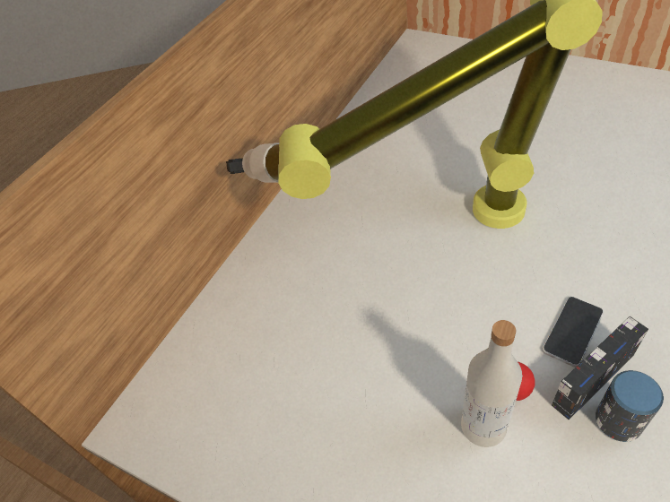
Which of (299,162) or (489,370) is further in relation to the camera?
(299,162)

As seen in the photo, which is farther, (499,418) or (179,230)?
(179,230)

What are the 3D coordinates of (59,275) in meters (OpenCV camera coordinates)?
(-0.417, 0.037, 0.880)

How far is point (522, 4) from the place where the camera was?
1600 millimetres

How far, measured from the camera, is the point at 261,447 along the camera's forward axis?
99.5 cm

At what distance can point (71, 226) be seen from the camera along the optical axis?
0.873 m

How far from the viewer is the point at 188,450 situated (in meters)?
1.006

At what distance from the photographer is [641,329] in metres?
0.959

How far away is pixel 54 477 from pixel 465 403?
611mm

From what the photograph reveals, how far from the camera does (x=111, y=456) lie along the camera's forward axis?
101.5 centimetres

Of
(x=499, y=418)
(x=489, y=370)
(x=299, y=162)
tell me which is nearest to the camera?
(x=489, y=370)

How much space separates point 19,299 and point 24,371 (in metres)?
0.122

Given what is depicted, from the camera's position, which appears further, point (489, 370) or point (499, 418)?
point (499, 418)

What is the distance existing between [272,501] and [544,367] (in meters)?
0.526

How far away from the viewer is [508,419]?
2.932 feet

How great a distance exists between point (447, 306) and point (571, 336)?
234 mm

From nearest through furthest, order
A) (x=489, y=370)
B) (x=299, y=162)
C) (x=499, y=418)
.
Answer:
(x=489, y=370) < (x=499, y=418) < (x=299, y=162)

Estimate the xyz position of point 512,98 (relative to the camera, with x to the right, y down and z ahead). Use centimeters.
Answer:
(32.7, -28.1, 106.3)

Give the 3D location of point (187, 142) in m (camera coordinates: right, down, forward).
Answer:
(-0.268, -0.196, 1.052)

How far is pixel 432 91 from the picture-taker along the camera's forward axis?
93.1cm

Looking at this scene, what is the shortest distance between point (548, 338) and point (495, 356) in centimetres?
33.5

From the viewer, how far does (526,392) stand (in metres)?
0.960

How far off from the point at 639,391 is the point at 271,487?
23.58 inches
